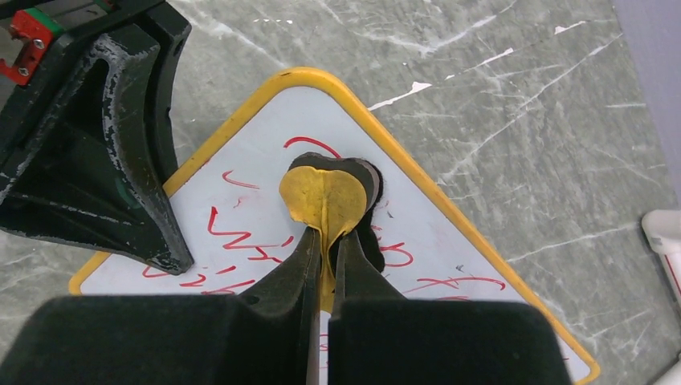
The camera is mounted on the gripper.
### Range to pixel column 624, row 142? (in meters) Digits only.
0.419

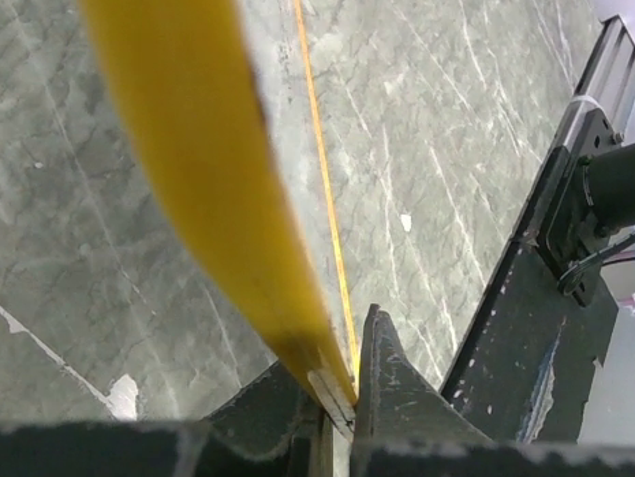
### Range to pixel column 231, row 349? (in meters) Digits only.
0.242

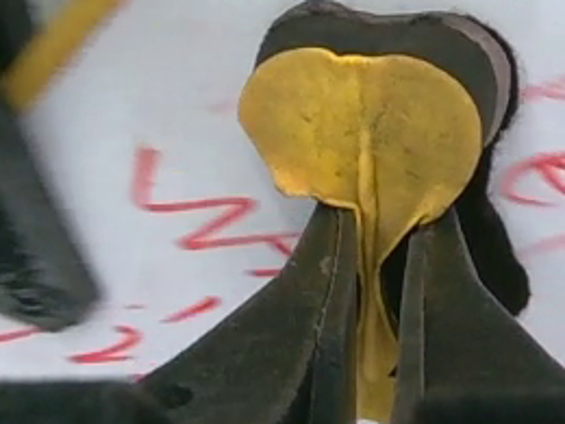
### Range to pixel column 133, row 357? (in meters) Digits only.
0.199

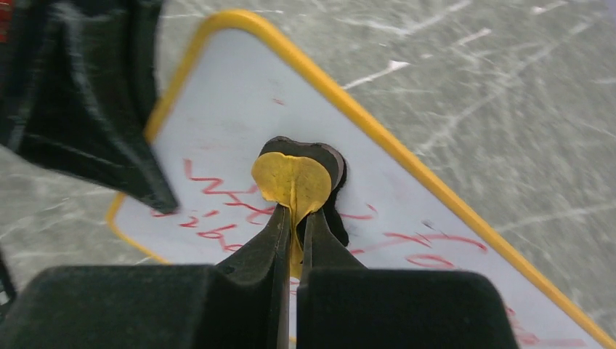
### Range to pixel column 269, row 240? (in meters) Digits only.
0.096

